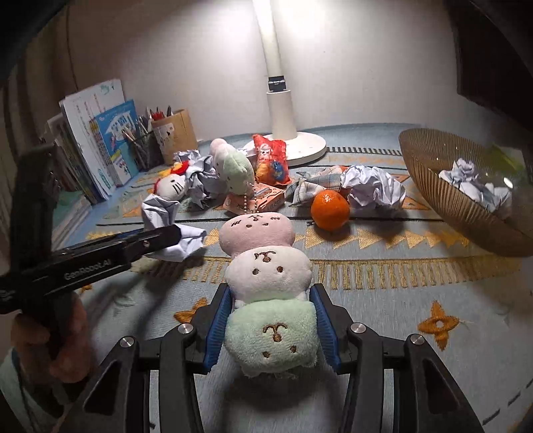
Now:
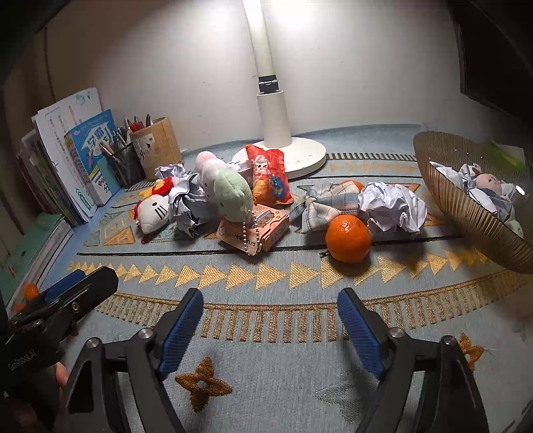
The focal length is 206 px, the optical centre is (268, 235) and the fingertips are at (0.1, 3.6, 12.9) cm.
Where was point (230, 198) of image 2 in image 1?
[235, 173]
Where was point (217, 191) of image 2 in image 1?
[225, 168]
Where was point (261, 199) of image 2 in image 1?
[263, 179]
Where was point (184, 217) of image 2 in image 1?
[197, 191]
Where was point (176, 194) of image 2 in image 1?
[192, 171]
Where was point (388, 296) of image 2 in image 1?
[362, 259]
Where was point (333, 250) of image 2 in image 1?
[315, 218]
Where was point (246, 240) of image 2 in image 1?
[246, 208]
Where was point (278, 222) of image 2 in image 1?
[274, 196]
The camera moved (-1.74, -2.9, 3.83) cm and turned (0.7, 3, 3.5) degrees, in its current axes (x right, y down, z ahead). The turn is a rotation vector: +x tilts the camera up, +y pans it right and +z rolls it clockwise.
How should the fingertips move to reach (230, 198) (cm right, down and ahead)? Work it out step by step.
In image 1: (235, 173)
Lens distortion: too large to triangulate
Depth by eye ≈ 16.6 cm
Right of the camera = (x − centre x) × depth ÷ focal length = (230 − 268) × 16.6 ÷ 206 = -3.1 cm
Down from the camera = (y − centre y) × depth ÷ focal length = (198 − 235) × 16.6 ÷ 206 = -3.0 cm
From the fingertips = (right, down, depth) − fingertips = (-3.1, -3.0, 16.6) − (0.1, 3.6, 12.9) = (-3.2, -6.6, 3.7) cm
Between the fingers? no
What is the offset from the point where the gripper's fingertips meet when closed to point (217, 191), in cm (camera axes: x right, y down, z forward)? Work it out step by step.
In image 1: (225, 168)
Lens distortion: too large to triangulate
Depth by eye ≈ 17.2 cm
Right of the camera ≈ -4.4 cm
Down from the camera ≈ -3.8 cm
From the fingertips = (right, down, depth) − fingertips = (-4.4, -3.8, 17.2) − (0.1, 3.6, 12.9) = (-4.5, -7.4, 4.3) cm
Between the fingers? no
